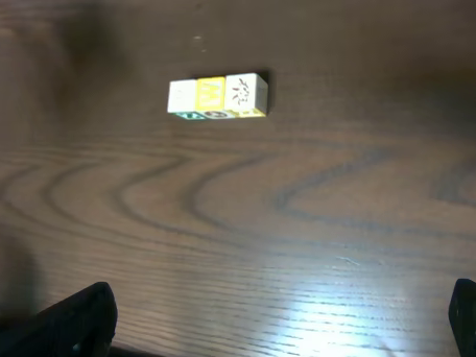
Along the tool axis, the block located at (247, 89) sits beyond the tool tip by 23 centimetres.
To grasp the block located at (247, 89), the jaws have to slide left.
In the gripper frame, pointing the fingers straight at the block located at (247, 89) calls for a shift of 3 centimetres left and 3 centimetres up.
